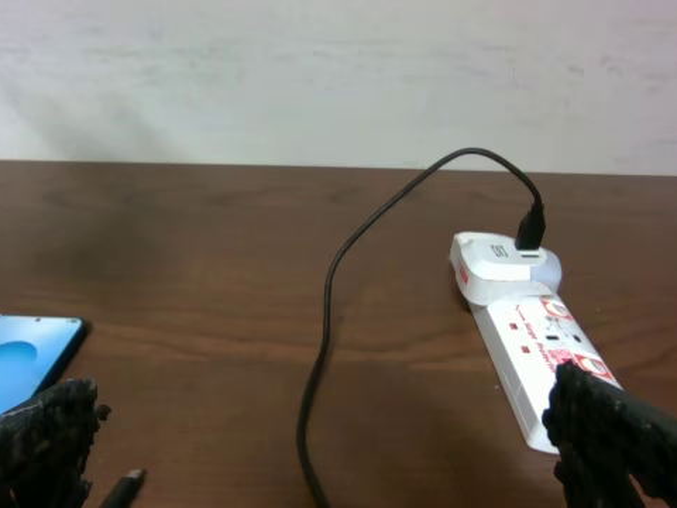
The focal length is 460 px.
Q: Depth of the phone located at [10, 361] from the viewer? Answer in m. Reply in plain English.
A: Approximately 0.305 meters.
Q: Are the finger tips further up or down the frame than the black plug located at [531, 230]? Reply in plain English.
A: In the frame, the finger tips appear further down.
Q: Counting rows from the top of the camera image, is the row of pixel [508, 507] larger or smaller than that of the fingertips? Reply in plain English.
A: The row number is larger for pixel [508, 507].
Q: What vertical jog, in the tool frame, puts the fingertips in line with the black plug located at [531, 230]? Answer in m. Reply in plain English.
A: The gripper should go 0.049 meters down.
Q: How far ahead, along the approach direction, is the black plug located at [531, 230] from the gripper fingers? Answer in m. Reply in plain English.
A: Something like 0.230 meters.
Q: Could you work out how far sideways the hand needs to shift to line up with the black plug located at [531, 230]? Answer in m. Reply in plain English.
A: Should be 0.156 meters to the right.
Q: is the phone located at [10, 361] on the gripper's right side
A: nope
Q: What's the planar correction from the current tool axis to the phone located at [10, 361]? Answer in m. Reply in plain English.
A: You'd move 0.202 meters to the left and 0.122 meters down.
